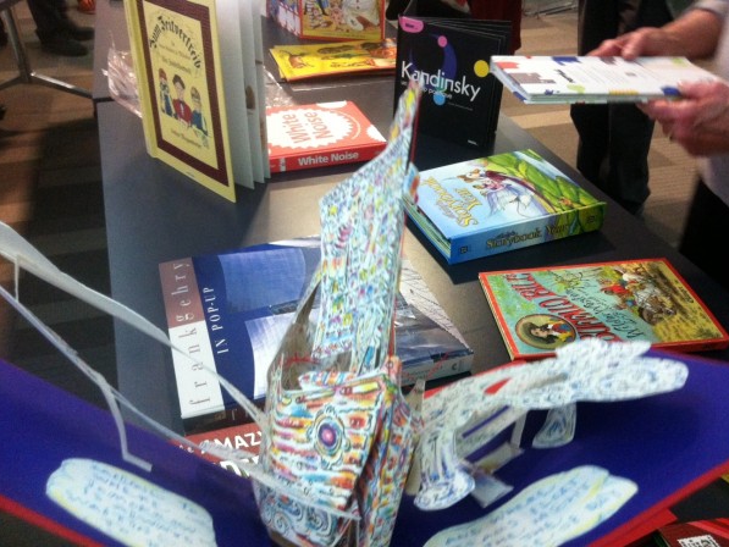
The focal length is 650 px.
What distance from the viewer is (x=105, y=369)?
1.64 metres

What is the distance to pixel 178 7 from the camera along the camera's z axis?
93 cm

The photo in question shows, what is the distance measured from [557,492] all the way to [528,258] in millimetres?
596

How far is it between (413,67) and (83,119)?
7.51 feet

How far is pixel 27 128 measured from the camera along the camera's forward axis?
286cm

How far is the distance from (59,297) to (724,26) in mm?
1777

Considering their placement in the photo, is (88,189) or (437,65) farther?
(88,189)

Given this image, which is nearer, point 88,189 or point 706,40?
point 706,40

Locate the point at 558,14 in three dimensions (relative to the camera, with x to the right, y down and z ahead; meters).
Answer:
(1.27, -1.69, 4.22)

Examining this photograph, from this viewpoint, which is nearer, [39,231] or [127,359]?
[127,359]

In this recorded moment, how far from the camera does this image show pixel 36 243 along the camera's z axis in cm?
210

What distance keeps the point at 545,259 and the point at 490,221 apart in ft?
0.33

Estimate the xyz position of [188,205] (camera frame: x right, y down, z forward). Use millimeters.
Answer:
(-283, -109, 1038)

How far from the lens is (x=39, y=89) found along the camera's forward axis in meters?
3.22

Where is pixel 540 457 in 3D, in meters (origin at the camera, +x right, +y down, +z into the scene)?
(0.11, 0.11, 0.39)

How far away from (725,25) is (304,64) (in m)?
0.84

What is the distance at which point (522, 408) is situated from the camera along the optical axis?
348 millimetres

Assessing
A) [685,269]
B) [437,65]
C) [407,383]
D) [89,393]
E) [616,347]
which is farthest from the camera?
[89,393]

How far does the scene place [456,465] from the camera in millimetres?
357

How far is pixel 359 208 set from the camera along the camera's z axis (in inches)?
15.1

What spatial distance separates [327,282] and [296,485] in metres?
0.13

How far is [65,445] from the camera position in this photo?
33cm

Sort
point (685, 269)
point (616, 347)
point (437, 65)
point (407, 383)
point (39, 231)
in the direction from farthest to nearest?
1. point (39, 231)
2. point (437, 65)
3. point (685, 269)
4. point (407, 383)
5. point (616, 347)
